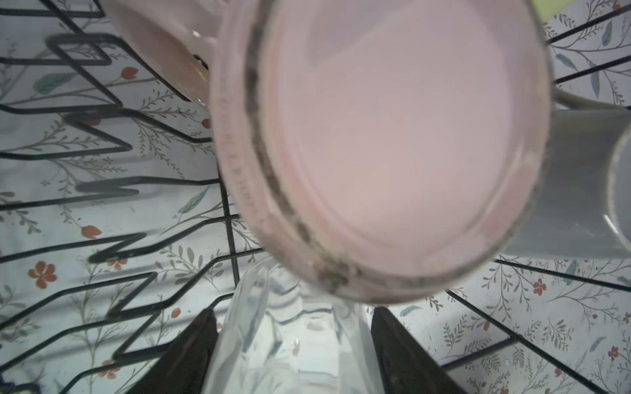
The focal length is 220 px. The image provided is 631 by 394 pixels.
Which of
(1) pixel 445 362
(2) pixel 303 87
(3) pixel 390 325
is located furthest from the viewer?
(1) pixel 445 362

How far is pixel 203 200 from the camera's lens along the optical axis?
0.568 ft

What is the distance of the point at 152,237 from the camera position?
0.167 metres

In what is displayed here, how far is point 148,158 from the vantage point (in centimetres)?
16.5

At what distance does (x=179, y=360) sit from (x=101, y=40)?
203 millimetres

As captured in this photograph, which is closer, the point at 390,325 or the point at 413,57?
the point at 413,57

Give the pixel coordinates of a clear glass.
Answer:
(293, 351)

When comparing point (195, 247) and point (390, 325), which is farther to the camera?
point (195, 247)

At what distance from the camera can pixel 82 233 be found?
0.520 feet

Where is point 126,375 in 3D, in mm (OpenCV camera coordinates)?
(-129, 129, 167)

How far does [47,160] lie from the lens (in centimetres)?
15.3

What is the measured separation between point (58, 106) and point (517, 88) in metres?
0.242

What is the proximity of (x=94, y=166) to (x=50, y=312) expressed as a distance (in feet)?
0.335

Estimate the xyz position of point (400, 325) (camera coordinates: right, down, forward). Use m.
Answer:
(0.033, 0.039, 0.070)

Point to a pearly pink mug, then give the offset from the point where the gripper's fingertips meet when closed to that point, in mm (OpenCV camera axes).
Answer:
[393, 143], offset (21, -61, -49)

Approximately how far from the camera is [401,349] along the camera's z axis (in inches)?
2.37

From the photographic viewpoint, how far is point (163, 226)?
16.9 centimetres

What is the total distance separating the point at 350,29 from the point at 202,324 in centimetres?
9.7

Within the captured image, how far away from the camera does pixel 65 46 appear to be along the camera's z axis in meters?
0.152
